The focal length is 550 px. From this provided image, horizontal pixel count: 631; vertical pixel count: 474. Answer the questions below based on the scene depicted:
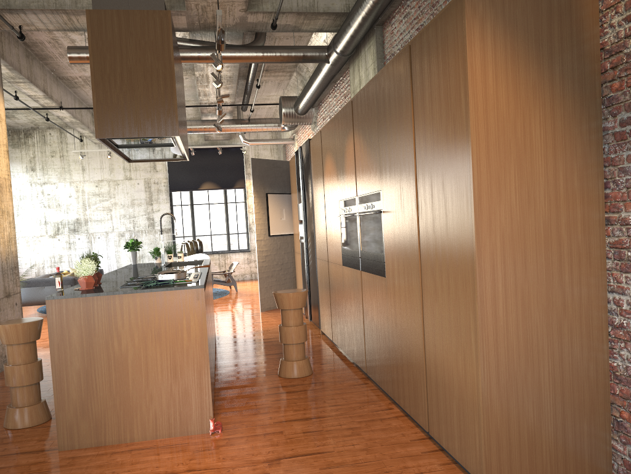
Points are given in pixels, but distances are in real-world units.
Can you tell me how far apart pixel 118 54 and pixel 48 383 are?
162 inches

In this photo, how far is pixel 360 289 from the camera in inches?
234

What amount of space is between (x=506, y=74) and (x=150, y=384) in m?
3.54

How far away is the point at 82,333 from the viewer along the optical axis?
442 centimetres

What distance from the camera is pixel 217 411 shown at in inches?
203

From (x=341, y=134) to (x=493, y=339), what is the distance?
3694 millimetres

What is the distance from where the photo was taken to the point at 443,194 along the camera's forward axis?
142 inches

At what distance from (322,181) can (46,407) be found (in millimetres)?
4350

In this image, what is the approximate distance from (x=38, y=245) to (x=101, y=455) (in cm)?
1481

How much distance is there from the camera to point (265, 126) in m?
14.1

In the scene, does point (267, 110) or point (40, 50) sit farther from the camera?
point (267, 110)

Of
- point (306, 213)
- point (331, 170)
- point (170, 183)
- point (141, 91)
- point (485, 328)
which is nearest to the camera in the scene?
point (485, 328)

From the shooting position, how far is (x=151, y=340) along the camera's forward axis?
452 cm

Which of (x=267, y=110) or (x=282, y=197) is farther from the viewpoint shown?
(x=267, y=110)

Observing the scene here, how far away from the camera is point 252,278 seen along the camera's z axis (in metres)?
18.4

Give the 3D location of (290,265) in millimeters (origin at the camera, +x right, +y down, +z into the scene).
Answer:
(-543, 226, 11876)

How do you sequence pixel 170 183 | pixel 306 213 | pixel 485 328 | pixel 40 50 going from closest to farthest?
pixel 485 328
pixel 306 213
pixel 40 50
pixel 170 183

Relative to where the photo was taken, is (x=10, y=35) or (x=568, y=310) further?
(x=10, y=35)

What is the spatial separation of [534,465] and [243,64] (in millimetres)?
10494

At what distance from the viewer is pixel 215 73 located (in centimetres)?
1028

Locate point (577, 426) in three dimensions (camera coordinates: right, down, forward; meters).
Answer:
(1.62, 1.06, 3.38)

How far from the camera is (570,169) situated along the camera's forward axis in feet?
10.8

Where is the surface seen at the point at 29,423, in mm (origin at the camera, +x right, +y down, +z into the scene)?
(-2636, 1549, 5031)
